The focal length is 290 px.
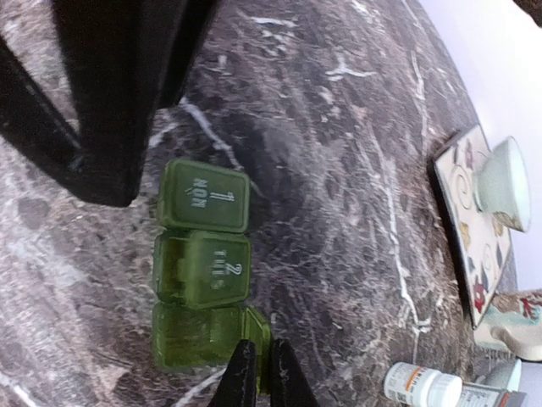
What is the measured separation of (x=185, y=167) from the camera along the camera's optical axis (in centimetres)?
11.0

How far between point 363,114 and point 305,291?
0.148 meters

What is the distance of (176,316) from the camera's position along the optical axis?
10.5 cm

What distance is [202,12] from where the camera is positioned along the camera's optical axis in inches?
2.51

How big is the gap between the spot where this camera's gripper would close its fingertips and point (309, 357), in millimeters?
86

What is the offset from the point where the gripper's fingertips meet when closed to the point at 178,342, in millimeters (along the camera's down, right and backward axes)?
(3, -34, -11)

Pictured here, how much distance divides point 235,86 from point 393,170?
0.147 meters

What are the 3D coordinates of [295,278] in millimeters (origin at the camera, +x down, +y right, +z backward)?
(43, 19, -166)

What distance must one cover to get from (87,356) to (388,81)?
12.44 inches

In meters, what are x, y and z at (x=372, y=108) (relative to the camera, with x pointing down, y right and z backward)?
(-0.082, 0.094, -0.228)

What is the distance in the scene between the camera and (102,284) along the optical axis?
4.56 inches

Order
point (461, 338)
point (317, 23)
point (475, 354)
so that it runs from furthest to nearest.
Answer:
1. point (475, 354)
2. point (461, 338)
3. point (317, 23)

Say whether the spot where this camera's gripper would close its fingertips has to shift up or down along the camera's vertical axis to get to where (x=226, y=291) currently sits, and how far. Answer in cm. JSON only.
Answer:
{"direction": "up", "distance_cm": 1.8}

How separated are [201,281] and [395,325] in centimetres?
17.8

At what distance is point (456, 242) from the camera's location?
0.240m

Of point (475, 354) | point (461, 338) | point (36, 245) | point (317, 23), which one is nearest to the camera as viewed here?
point (36, 245)

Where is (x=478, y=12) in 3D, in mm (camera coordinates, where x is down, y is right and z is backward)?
(-325, 366, -321)

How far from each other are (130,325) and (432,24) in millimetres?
573

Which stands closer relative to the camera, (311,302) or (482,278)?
(311,302)

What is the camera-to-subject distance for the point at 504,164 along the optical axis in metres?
0.240

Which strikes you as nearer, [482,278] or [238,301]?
[238,301]

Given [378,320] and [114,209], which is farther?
[378,320]

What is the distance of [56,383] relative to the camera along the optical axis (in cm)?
9.4

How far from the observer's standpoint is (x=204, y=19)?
65 mm

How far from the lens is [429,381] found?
6.32 inches

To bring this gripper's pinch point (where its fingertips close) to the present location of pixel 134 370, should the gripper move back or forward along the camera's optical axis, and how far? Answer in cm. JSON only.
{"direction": "forward", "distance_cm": 2.1}

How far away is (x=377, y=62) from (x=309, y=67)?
99 millimetres
